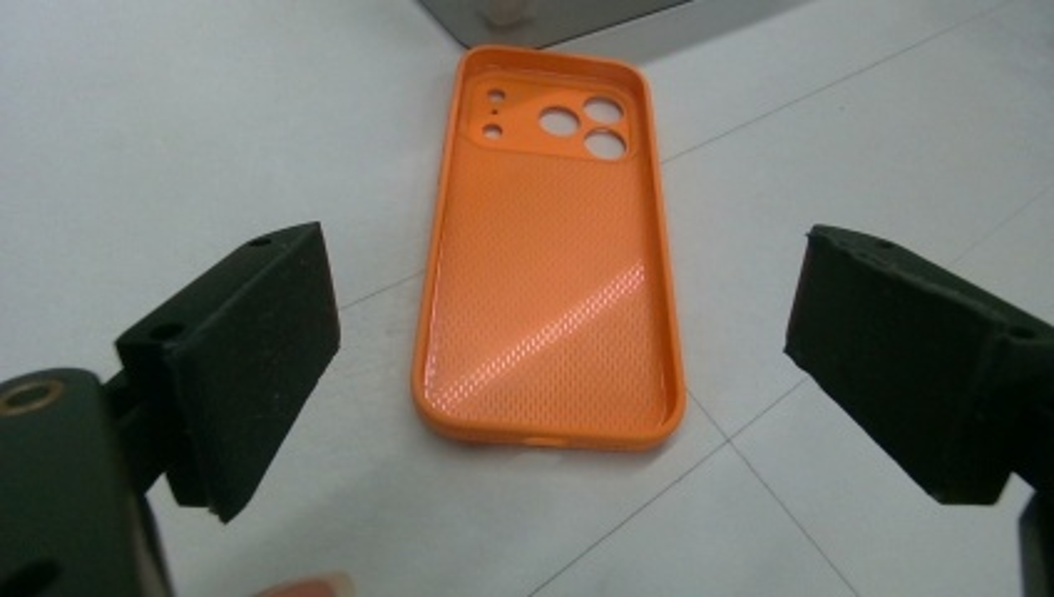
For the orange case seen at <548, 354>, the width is 7.6 centimeters.
